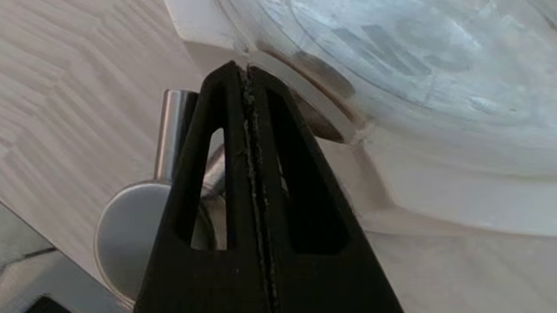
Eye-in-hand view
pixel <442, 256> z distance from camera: 0.363 m
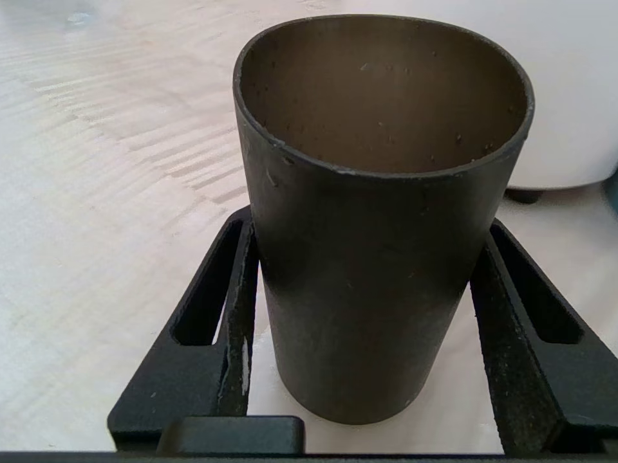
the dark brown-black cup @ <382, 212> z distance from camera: 0.083 m
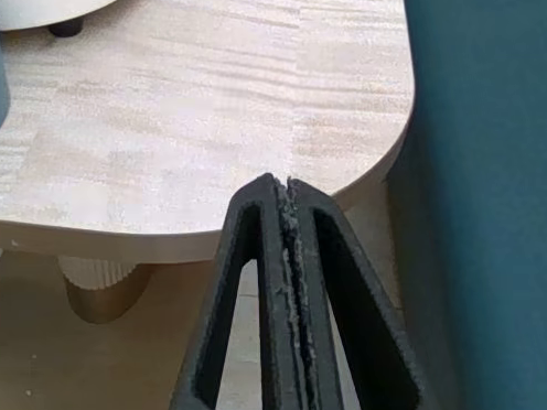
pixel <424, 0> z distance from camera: 1.120 m
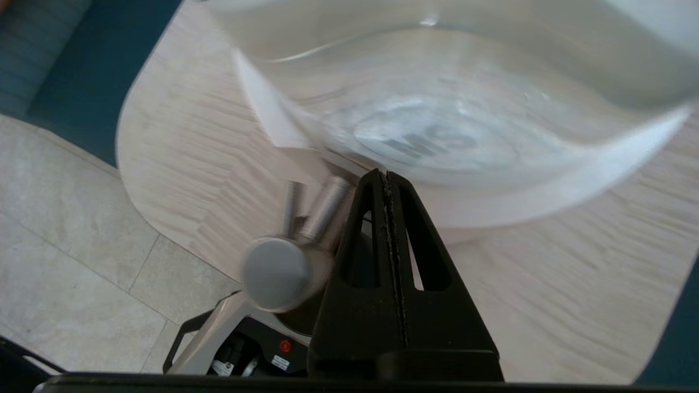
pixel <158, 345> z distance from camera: 1.185 m
